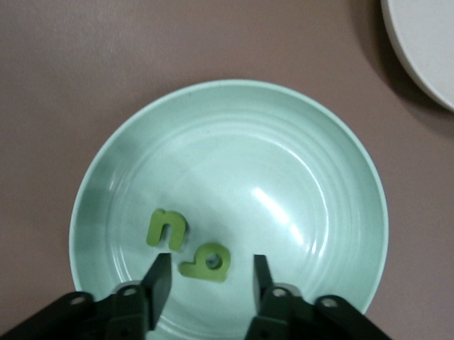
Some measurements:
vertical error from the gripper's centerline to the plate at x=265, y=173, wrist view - up: 2.3 inches
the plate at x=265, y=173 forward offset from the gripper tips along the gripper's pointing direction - 1.3 inches
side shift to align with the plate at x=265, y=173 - right: 1.4 inches
